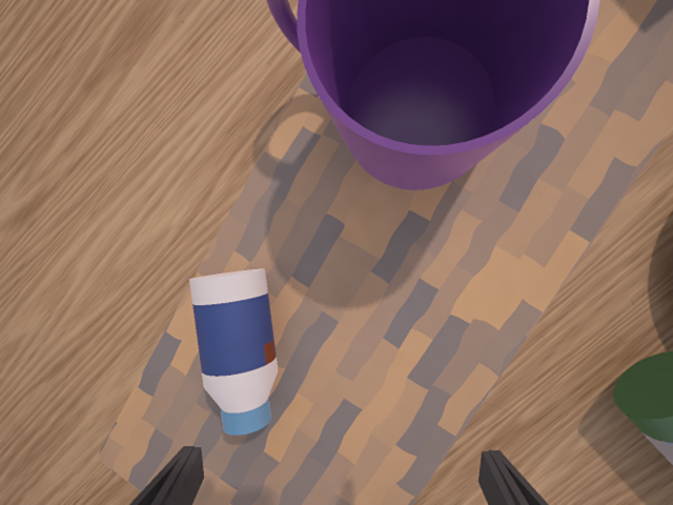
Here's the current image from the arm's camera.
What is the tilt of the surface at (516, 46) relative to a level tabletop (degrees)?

Roughly 89 deg

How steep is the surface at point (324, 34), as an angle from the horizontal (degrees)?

Roughly 89 deg

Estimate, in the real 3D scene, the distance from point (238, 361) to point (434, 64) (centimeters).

Roughly 21.0 cm

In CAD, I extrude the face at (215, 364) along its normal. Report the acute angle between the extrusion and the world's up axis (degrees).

Roughly 11 deg

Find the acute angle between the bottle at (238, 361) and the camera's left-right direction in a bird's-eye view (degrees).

Roughly 83 deg

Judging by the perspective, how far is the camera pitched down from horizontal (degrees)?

Roughly 81 deg

